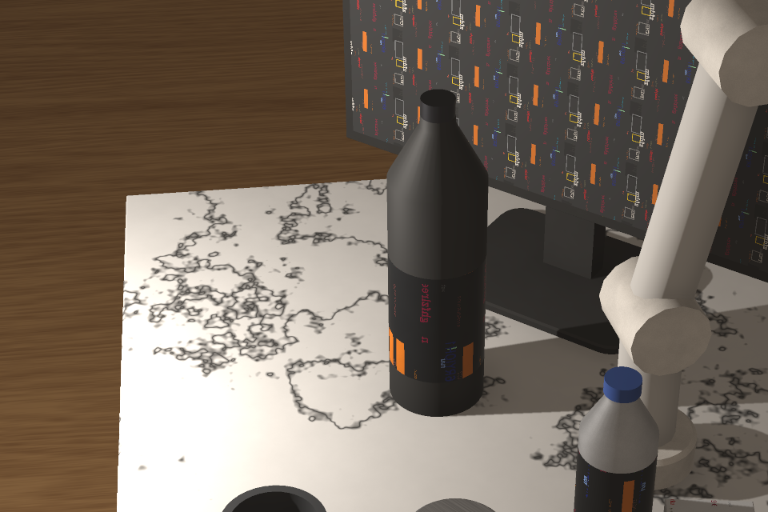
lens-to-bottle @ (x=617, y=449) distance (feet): 5
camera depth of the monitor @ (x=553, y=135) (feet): 6
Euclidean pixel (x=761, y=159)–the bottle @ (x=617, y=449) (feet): 1
